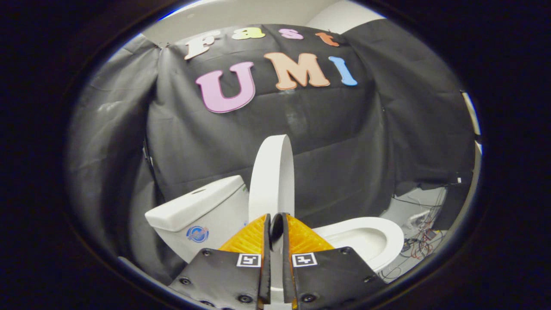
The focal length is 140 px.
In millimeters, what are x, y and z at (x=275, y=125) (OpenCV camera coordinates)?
(-12, -191, 651)

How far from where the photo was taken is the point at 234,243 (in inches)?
3.31

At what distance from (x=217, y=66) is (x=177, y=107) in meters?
0.33

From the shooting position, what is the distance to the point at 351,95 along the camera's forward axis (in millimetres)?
696

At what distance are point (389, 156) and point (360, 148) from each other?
1.000ft

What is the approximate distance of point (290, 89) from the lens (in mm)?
626

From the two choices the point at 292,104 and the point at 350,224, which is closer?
the point at 350,224

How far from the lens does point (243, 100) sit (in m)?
0.60

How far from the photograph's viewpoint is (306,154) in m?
0.70

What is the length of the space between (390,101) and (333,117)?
0.62 m

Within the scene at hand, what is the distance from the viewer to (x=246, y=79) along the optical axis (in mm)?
581

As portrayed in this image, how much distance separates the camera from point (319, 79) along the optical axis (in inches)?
24.98

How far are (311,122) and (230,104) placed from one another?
0.41 m

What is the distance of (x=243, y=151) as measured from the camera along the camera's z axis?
0.64m

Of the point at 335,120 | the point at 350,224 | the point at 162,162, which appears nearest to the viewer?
the point at 350,224

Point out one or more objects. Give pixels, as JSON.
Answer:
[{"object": "cistern", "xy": [202, 211]}, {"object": "toilet lid", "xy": [272, 178]}]

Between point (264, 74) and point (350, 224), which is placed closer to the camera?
point (350, 224)

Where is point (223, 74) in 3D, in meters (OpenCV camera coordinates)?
(-0.287, -0.514, 0.562)
